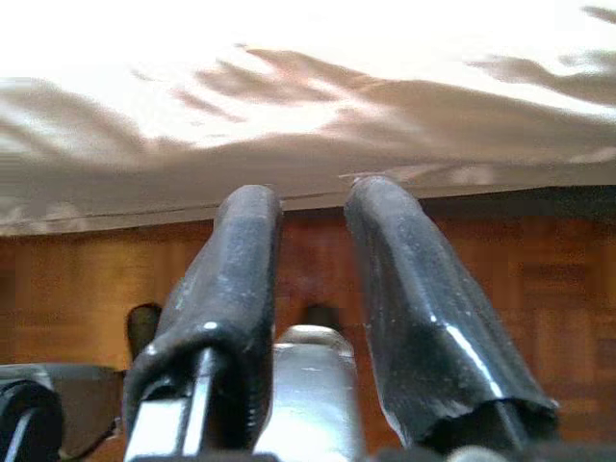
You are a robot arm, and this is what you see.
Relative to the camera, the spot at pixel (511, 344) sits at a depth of 2.5 inches.
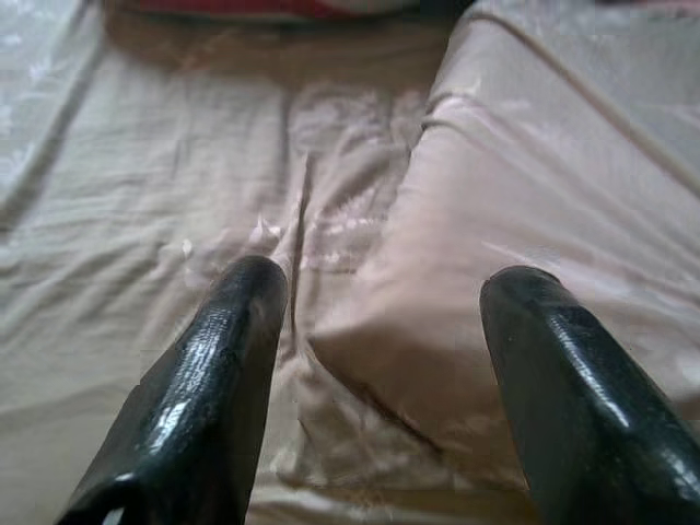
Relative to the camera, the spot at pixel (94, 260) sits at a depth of 17.0 inches.
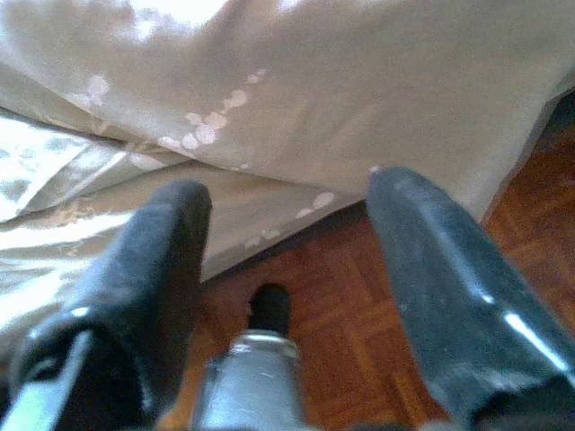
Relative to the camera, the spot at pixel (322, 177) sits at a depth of 8.5 inches.
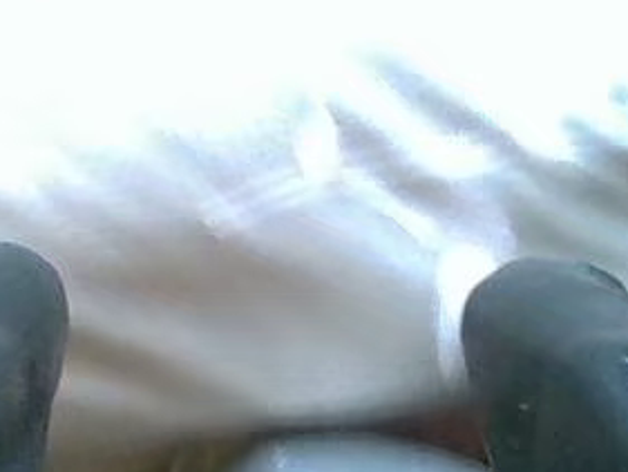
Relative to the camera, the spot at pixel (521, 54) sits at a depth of 9.1 inches.
